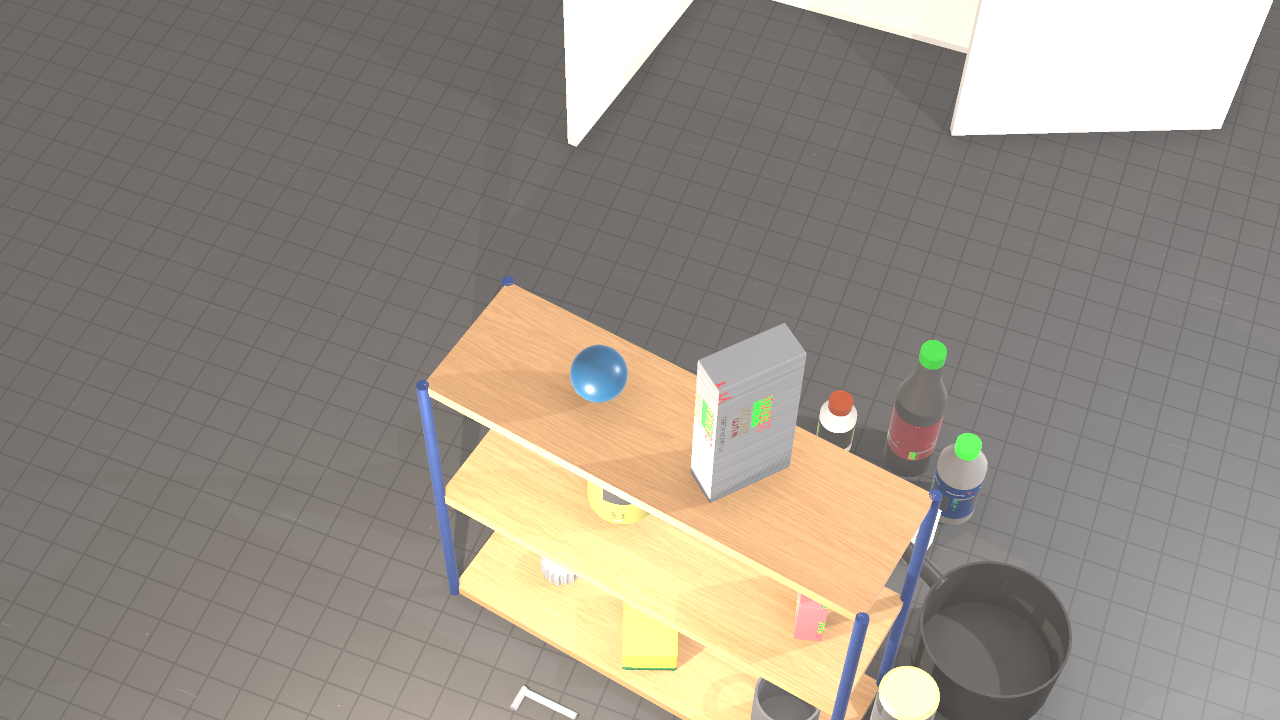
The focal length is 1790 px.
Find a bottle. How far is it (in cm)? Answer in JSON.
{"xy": [960, 478], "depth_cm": 210.7}
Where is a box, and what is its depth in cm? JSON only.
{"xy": [746, 411], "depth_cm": 159.4}
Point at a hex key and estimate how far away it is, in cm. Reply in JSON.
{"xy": [541, 700], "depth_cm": 204.2}
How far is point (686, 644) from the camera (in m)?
2.077
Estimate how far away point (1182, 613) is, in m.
2.123
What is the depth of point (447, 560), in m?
2.055
